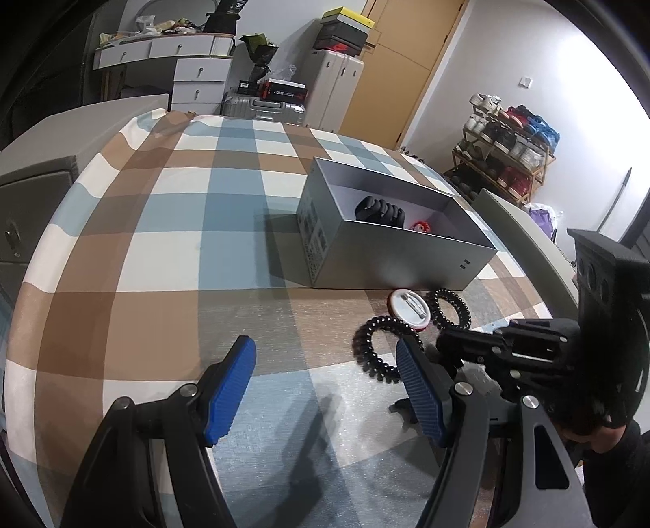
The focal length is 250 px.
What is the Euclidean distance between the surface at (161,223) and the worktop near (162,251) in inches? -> 1.4in
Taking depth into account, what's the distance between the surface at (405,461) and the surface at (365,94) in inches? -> 96.1in
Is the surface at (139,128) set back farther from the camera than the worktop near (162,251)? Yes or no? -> yes
